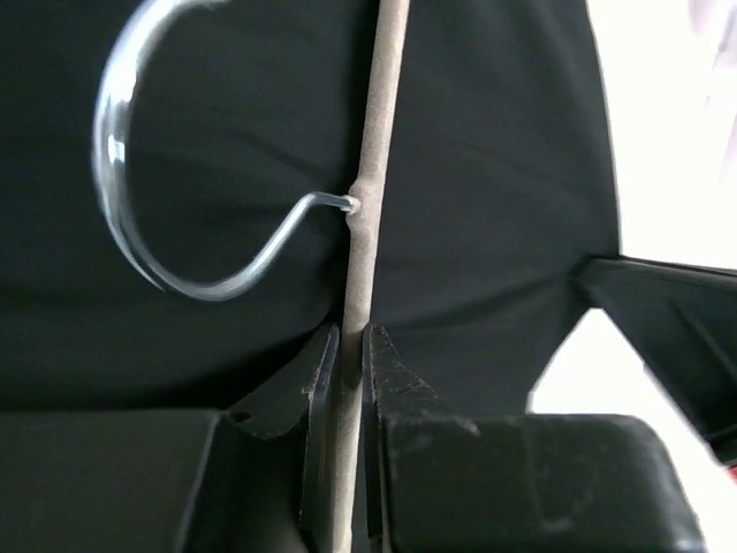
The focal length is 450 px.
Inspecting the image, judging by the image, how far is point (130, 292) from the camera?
107 millimetres

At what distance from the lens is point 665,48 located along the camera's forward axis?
353 millimetres

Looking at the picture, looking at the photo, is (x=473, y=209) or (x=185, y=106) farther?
(x=473, y=209)

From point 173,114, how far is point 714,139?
20.48 inches

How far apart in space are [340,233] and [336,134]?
30 millimetres

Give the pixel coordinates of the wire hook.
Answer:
(120, 217)

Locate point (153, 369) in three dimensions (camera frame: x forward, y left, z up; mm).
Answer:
(114, 55, -22)

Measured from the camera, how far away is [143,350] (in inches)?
4.38

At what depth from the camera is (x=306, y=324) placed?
0.460ft

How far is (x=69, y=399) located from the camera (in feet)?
0.344

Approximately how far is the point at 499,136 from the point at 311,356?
11.8 centimetres

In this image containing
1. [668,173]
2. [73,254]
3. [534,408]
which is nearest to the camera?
[73,254]

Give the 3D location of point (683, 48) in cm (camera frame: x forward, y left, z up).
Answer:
(37.9, -26.5, 19.9)

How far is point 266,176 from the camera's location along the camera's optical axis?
0.124m

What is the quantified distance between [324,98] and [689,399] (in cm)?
17.9

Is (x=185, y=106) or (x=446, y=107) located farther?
(x=446, y=107)

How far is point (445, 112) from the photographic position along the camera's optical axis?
158mm

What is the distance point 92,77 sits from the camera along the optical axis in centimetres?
9.6
